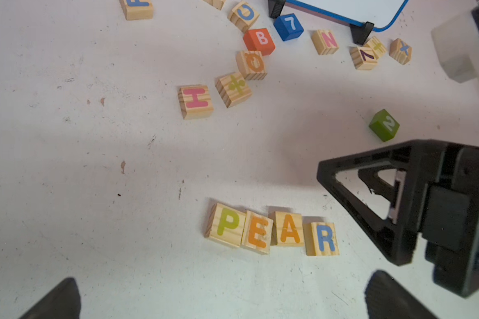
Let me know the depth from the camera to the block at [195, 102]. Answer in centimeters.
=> 27.8 centimeters or so.
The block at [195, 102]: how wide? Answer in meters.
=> Something like 0.033 meters.
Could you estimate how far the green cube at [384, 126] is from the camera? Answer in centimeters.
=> I'd estimate 36.0 centimeters.
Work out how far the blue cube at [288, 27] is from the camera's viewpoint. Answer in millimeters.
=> I'd estimate 366 millimeters.
